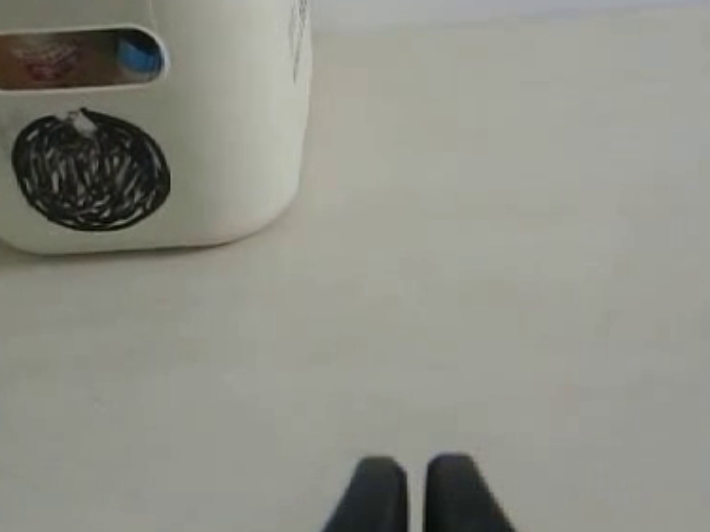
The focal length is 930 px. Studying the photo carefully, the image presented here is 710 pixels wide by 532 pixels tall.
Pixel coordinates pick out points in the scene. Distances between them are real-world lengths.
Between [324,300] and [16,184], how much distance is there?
5.86 inches

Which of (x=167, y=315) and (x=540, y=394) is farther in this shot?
(x=167, y=315)

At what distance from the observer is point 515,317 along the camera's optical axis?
399mm

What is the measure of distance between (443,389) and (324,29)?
0.37 metres

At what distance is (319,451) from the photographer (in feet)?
1.15

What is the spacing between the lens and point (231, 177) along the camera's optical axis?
1.433ft

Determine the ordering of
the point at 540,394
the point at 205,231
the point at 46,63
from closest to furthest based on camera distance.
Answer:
the point at 540,394, the point at 46,63, the point at 205,231

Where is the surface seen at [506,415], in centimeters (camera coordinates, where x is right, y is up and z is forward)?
(5.8, -5.7, 35.4)

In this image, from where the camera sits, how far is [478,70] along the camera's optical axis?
599mm

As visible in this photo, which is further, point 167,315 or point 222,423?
point 167,315

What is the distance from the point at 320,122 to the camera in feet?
1.84

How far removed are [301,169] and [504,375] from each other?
0.20m

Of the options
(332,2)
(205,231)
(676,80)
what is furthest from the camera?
(332,2)

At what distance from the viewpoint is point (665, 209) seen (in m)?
0.45

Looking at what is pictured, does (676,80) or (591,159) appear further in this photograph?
(676,80)

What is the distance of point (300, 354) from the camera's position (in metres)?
0.40

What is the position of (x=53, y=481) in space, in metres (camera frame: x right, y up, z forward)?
(-0.110, -0.079, 0.353)

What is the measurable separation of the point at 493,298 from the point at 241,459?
0.13 metres

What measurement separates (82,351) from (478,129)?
254 millimetres

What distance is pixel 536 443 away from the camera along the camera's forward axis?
34.1 cm

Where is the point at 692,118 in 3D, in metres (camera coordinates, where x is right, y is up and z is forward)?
(0.193, 0.085, 0.524)

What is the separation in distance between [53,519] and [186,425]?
0.06 metres

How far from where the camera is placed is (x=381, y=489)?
104mm
